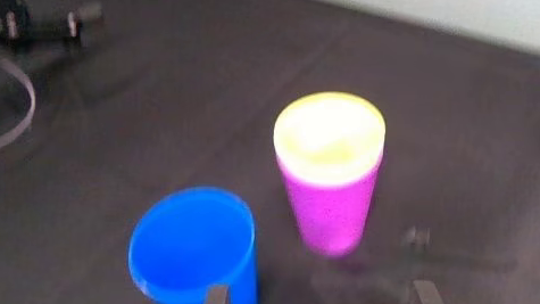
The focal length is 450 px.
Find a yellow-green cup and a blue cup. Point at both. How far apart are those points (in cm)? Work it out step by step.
Yellow-green cup: pixel (330, 129), depth ~ 26.4 cm
Blue cup: pixel (194, 254), depth ~ 27.3 cm
Difference across the image ~ 11.1 cm
Depth difference = 27.3 - 26.4 = 0.9 cm
Distance = sqrt(difference across the image**2 + depth difference**2) = sqrt(11.1**2 + 0.9**2) = 11.1 cm
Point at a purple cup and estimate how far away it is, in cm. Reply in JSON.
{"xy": [330, 207], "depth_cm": 26.0}
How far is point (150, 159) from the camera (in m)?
0.389
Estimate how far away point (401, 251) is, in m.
0.304
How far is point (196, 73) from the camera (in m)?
0.479
